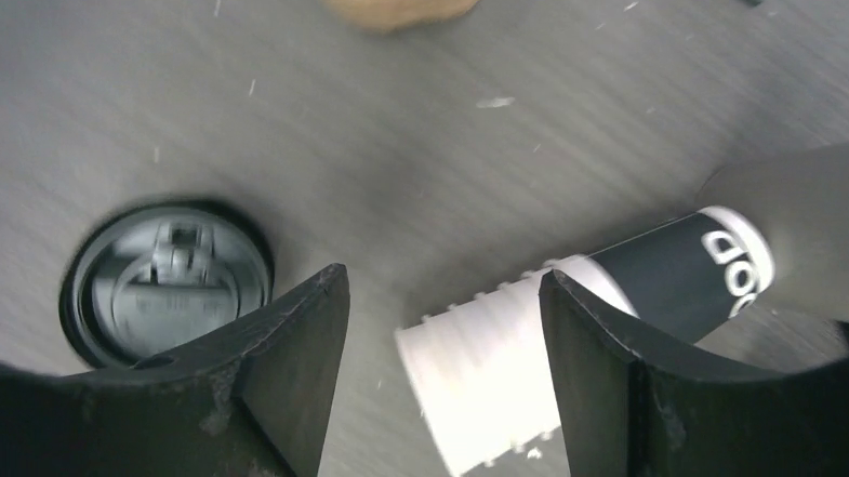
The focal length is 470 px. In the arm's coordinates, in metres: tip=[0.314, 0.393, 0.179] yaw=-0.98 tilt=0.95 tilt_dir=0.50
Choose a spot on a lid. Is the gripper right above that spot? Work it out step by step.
Lid: at (170, 274)
Where the gripper would land: (416, 268)
Error right in the image ≈ -0.130 m
Error up in the image ≈ -0.002 m
Image right, in the arm's axes = (cos(yaw), sin(yaw)) = (cos(-0.98), sin(-0.98)) = (0.557, -0.830)
Image up, in the arm's axes = (-sin(yaw), cos(yaw)) = (0.830, 0.557)
Move = error right · image right + error up · image up = -0.130 · (0.557, -0.830) + (-0.002) · (0.830, 0.557) = (-0.074, 0.107) m
Target = tip + move = (0.314, 0.393) + (-0.074, 0.107) = (0.240, 0.500) m
Distance to move = √((-0.074)² + 0.107²) = 0.130 m
Lined up (within 0.02 m)? 0.130 ≥ 0.02, so no
